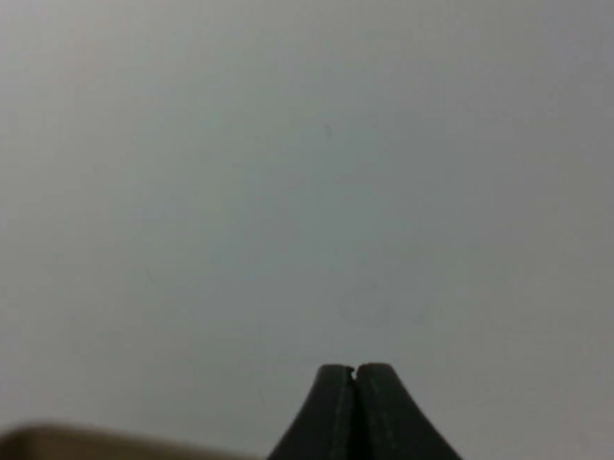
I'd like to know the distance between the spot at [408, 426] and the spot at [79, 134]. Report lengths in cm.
63.1 cm
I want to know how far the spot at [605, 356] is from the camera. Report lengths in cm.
55.9 cm
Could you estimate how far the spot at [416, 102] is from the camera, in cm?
56.0 cm
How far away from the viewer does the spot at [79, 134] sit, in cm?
65.9 cm
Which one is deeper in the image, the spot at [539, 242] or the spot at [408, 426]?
the spot at [539, 242]
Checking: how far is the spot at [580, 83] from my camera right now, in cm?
52.5 cm
